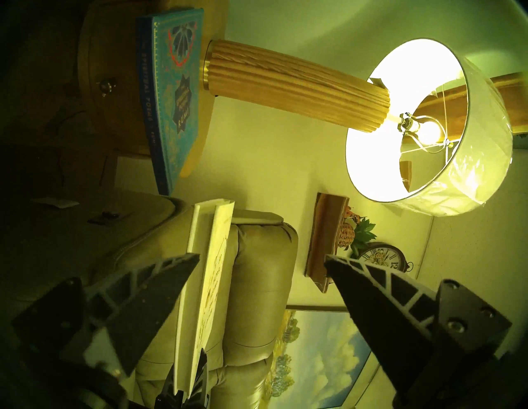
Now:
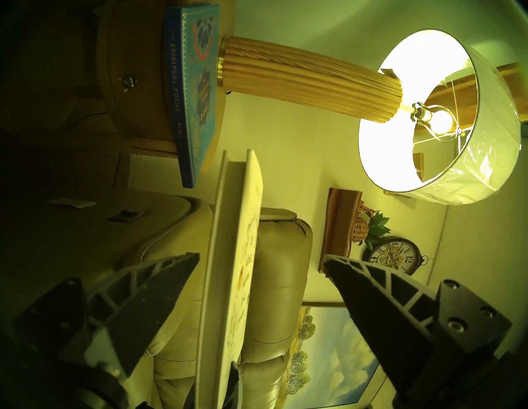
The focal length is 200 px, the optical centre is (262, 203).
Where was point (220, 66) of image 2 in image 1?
[206, 69]
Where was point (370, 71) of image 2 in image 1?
[359, 80]
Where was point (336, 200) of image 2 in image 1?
[323, 205]
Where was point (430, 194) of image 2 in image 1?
[414, 206]
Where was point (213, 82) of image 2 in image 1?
[195, 88]
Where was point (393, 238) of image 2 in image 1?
[379, 244]
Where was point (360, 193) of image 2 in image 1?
[347, 199]
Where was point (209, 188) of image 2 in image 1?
[195, 191]
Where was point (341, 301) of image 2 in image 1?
[326, 305]
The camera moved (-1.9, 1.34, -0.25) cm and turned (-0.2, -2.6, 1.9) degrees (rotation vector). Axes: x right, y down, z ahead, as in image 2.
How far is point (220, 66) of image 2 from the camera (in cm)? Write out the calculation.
Same point in image 1: (206, 69)
Lens distortion: too large to triangulate
Depth by eye: about 39.1 cm
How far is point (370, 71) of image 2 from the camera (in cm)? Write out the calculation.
Same point in image 1: (359, 80)
Lens distortion: too large to triangulate
Depth by eye: about 40.8 cm
